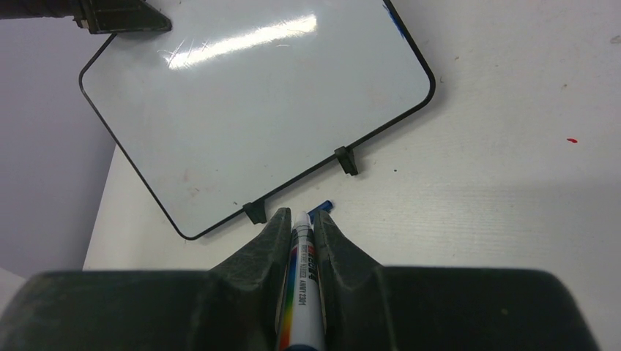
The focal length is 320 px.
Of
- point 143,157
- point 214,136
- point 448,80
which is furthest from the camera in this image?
point 143,157

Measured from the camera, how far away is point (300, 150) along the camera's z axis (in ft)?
1.293

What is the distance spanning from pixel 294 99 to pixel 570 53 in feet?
0.906

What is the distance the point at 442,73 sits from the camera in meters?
0.357

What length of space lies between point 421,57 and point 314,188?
0.647 feet

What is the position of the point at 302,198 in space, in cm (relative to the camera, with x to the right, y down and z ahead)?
(-0.8, 3.1, 42.2)

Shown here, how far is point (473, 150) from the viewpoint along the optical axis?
31.7cm

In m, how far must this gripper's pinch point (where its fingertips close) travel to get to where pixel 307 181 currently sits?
0.275

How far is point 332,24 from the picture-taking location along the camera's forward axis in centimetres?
34.5

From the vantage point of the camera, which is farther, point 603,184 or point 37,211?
point 37,211

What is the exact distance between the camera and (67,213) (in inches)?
29.04

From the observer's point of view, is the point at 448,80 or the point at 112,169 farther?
the point at 112,169

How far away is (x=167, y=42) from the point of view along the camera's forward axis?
15.87 inches

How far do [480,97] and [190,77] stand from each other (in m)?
0.343

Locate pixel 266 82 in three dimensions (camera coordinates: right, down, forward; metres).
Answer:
(-0.050, -0.111, 0.381)

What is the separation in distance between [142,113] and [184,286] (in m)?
0.476

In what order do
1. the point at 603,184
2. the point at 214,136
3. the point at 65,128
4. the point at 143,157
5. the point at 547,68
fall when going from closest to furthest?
1. the point at 603,184
2. the point at 547,68
3. the point at 214,136
4. the point at 143,157
5. the point at 65,128

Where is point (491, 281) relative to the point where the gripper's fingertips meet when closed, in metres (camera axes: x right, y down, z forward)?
(0.022, -0.007, -0.117)

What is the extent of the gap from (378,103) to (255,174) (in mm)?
180

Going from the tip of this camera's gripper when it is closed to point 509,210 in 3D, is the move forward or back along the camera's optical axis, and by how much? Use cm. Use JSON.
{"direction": "forward", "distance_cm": 13.7}

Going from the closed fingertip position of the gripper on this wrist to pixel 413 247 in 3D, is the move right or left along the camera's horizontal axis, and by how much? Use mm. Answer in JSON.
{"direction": "right", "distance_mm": 111}

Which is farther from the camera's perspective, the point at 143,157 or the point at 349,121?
the point at 143,157

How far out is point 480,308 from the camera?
3.1 centimetres

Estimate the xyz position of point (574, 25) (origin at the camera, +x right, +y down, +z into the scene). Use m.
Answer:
(0.251, -0.142, 0.296)

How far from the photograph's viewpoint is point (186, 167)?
44.7 cm

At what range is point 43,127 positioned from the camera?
70.8cm

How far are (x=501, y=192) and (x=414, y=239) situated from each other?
0.307ft
